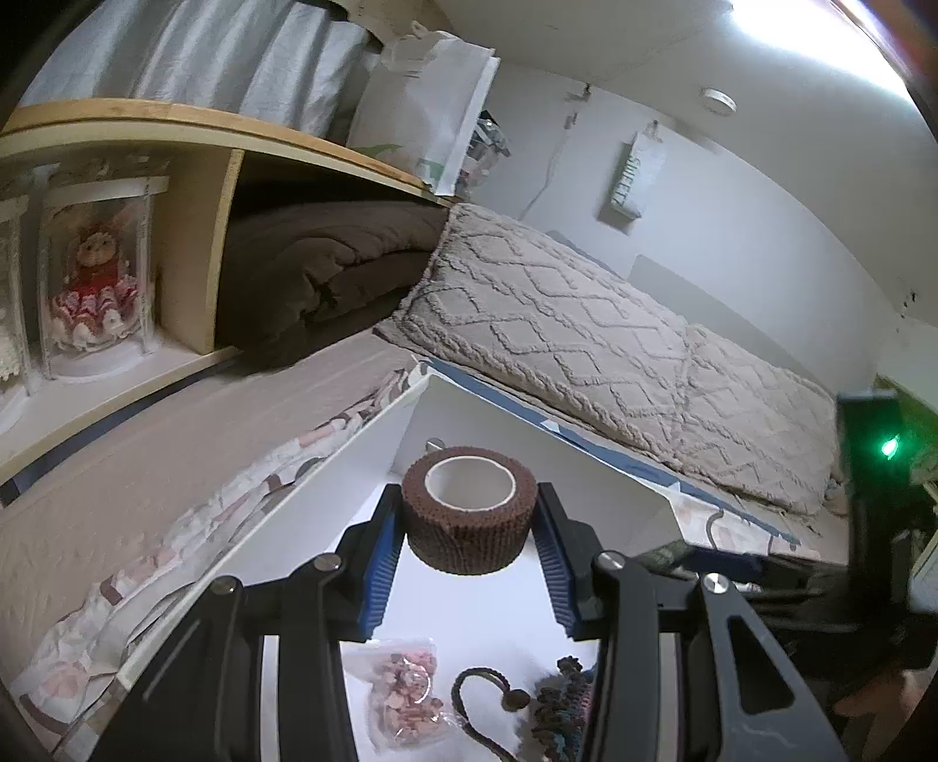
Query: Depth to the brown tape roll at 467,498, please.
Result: about 117 mm
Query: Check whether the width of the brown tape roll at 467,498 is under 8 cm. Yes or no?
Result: yes
